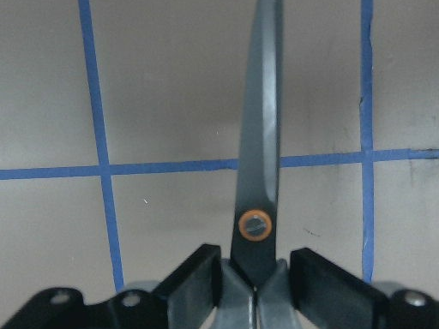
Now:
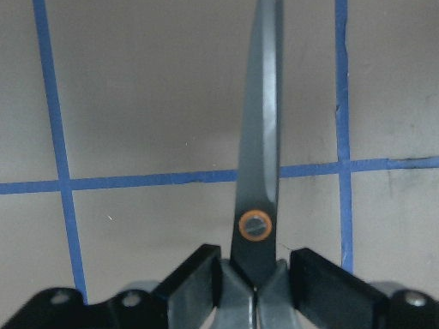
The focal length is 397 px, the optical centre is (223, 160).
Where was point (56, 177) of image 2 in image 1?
[96, 163]
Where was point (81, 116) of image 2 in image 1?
[120, 106]
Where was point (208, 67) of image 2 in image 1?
[239, 60]
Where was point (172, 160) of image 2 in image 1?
[204, 148]
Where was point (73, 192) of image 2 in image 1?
[112, 177]
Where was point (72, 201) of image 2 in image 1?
[111, 186]
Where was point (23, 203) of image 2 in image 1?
[66, 186]
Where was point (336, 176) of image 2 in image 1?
[359, 165]
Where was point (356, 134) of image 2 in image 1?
[379, 125]
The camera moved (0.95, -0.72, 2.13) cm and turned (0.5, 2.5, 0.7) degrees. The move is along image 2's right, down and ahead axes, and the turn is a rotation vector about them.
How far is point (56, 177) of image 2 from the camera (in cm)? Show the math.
Same point in image 1: (96, 163)
Lens distortion: small
With the camera's turn undone = (96, 163) rotated by (-0.5, -2.5, -0.7) degrees = (77, 168)
Shift in x = 77 - 56 = 21 px
Pixels from centre = 77 - 223 = -146 px
Depth = (focal length * move right - pixels from centre * move ahead) / shift = (397 * 0.95 - (-146) * 2.13) / 21 = (377.15 - (-310.98)) / 21 = 688.13 / 21 = 32.8 cm
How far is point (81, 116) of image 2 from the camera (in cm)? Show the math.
Same point in image 1: (120, 106)
Lens distortion: small
With the camera's turn undone = (120, 106) rotated by (-0.5, -2.5, -0.7) degrees = (101, 110)
Shift in x = 101 - 81 = 20 px
Pixels from centre = 101 - 223 = -122 px
Depth = (focal length * move right - pixels from centre * move ahead) / shift = (397 * 0.95 - (-122) * 2.13) / 20 = (377.15 - (-259.86)) / 20 = 637.01 / 20 = 31.9 cm
